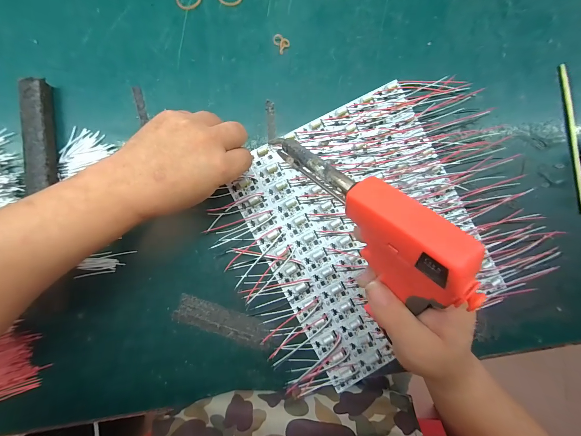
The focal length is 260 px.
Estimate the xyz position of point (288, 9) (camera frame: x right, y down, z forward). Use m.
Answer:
(-0.002, -0.252, 0.318)

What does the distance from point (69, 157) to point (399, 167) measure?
369 mm

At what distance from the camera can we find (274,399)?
0.276m

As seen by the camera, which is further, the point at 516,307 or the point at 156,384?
the point at 516,307

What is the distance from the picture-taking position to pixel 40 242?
18.2cm

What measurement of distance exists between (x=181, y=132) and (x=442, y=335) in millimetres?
251

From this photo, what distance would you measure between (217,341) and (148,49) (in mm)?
338

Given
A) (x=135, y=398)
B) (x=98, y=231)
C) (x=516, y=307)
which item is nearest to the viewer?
(x=98, y=231)

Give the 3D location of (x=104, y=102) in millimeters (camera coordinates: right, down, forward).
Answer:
(-203, -127, 287)

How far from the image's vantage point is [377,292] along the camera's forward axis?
19.8cm

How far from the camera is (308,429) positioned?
0.256 m

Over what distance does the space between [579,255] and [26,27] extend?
719mm

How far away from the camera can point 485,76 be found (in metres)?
0.339

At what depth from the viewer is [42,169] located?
26.6 centimetres

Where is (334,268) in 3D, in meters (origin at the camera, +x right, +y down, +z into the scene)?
(0.052, 0.059, 0.308)

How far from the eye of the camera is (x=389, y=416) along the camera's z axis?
10.75 inches

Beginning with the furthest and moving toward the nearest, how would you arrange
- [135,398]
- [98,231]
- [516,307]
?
1. [516,307]
2. [135,398]
3. [98,231]

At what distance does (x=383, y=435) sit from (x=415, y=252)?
0.678 ft

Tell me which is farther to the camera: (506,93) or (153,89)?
(506,93)

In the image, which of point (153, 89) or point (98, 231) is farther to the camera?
point (153, 89)

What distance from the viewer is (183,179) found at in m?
0.214

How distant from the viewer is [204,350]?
292 millimetres

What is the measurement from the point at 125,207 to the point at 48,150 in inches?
6.07
